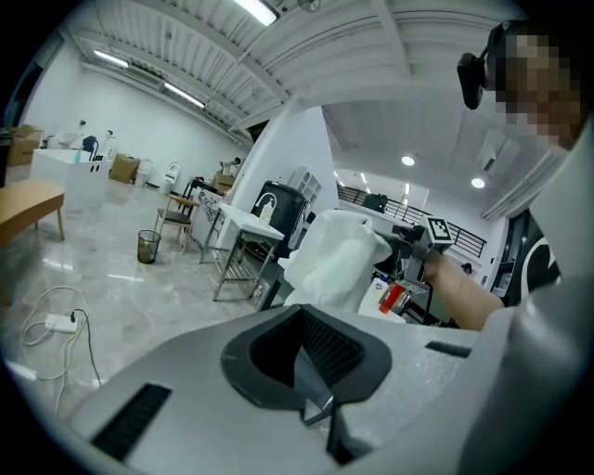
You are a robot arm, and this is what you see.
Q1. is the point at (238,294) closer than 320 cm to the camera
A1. yep

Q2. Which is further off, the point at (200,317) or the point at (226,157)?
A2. the point at (226,157)

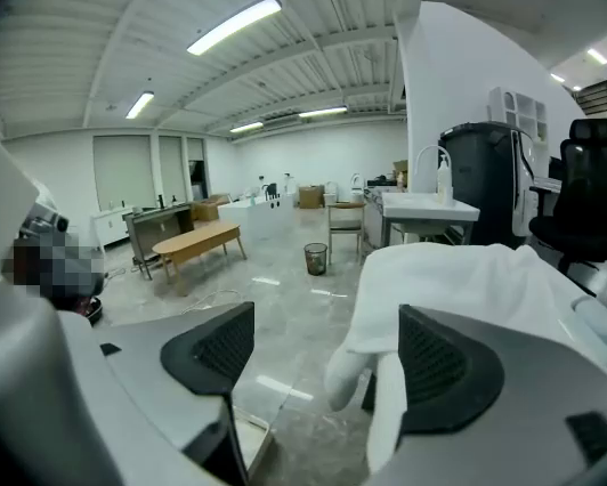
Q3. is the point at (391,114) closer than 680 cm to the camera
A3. yep

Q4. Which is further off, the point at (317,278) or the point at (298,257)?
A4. the point at (298,257)

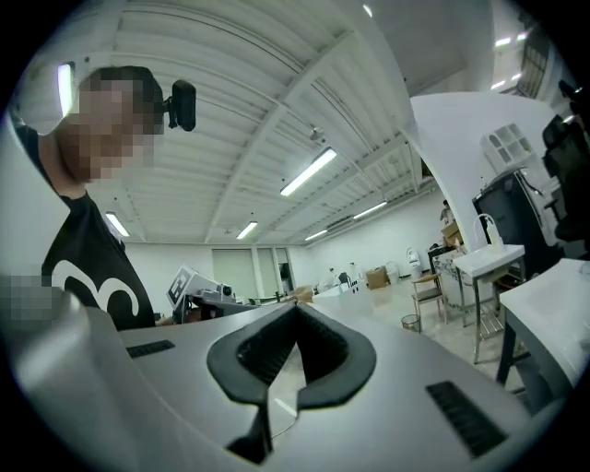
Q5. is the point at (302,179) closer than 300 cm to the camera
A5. yep

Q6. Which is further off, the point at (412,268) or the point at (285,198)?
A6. the point at (412,268)

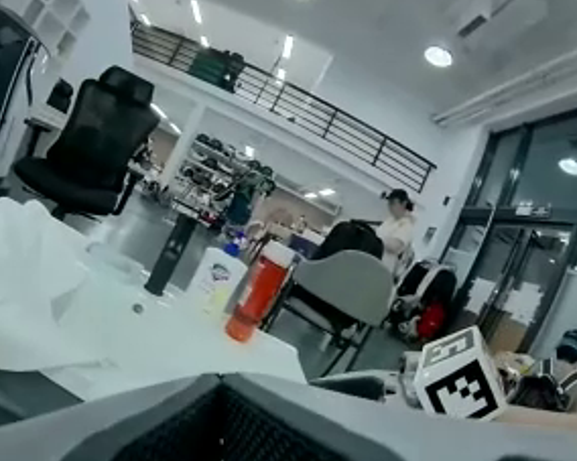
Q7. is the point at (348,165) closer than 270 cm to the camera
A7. nope

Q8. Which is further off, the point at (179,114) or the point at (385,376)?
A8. the point at (179,114)

